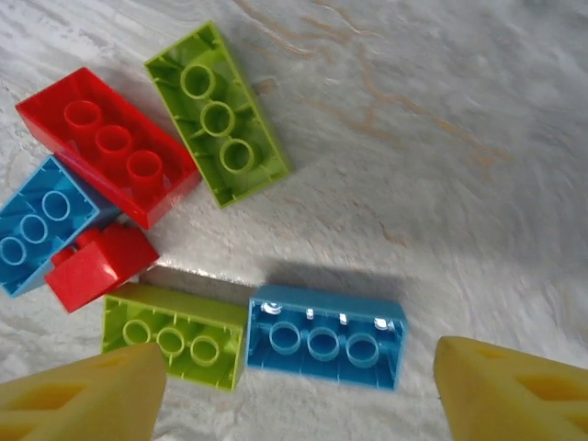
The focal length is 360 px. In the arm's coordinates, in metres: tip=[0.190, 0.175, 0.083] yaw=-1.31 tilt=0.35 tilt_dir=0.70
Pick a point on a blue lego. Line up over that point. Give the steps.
Blue lego: at (340, 337)
Going straight down, the gripper lands at: (322, 277)
Error right in the image: about 0.009 m
Error up in the image: about -0.022 m
Image right, in the arm's axes = (cos(yaw), sin(yaw)) = (cos(-1.31), sin(-1.31)) = (0.258, -0.966)
Image up, in the arm's axes = (-sin(yaw), cos(yaw)) = (0.966, 0.258)
Move = error right * image right + error up * image up = 0.009 * (0.258, -0.966) + (-0.022) * (0.966, 0.258) = (-0.019, -0.014) m
Goal = tip + move = (0.190, 0.175) + (-0.019, -0.014) = (0.171, 0.161) m
Distance to move = sqrt((-0.019)^2 + (-0.014)^2) = 0.024 m
Lined up already (within 0.02 m)? 0.024 >= 0.02, so no
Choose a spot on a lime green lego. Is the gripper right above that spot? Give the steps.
Lime green lego: at (198, 331)
Going straight down, the gripper lands at: (322, 277)
Error right in the image: about -0.056 m
Error up in the image: about -0.022 m
Image right, in the arm's axes = (cos(yaw), sin(yaw)) = (cos(-1.31), sin(-1.31)) = (0.258, -0.966)
Image up, in the arm's axes = (-sin(yaw), cos(yaw)) = (0.966, 0.258)
Move = error right * image right + error up * image up = -0.056 * (0.258, -0.966) + (-0.022) * (0.966, 0.258) = (-0.036, 0.048) m
Goal = tip + move = (0.190, 0.175) + (-0.036, 0.048) = (0.154, 0.223) m
Distance to move = sqrt((-0.036)^2 + 0.048^2) = 0.060 m
Lined up (within 0.02 m)? 0.060 >= 0.02, so no
